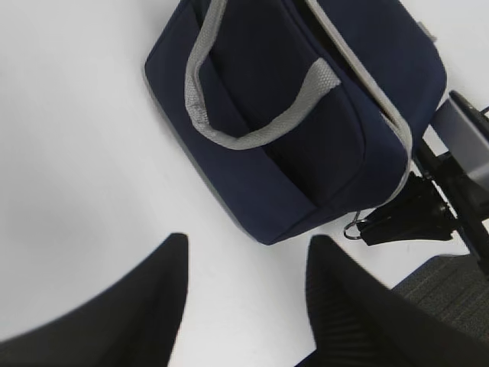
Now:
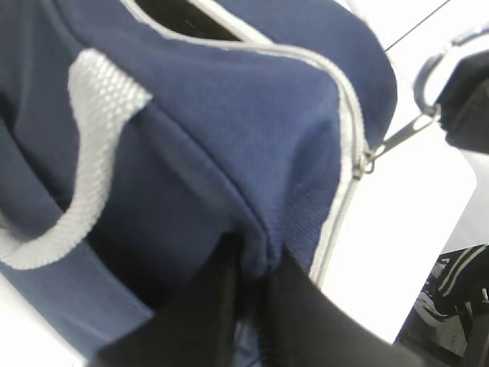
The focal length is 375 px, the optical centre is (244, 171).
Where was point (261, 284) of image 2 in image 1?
on the gripper
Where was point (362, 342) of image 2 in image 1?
on the gripper
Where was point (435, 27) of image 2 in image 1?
out of view
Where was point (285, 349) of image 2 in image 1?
on the gripper
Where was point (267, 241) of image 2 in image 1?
moved
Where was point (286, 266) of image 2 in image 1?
on the gripper
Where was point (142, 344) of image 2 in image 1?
on the gripper
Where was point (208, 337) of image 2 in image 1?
on the gripper
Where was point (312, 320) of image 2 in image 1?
on the gripper
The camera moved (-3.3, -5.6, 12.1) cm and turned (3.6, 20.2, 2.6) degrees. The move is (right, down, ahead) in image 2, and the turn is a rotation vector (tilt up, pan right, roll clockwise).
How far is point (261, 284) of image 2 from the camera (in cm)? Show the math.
Same point in image 1: it moves with the camera, so can't triangulate
Estimated depth ≈ 10.5 cm
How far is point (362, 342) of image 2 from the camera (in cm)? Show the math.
Same point in image 1: it moves with the camera, so can't triangulate
Estimated depth ≈ 6.4 cm
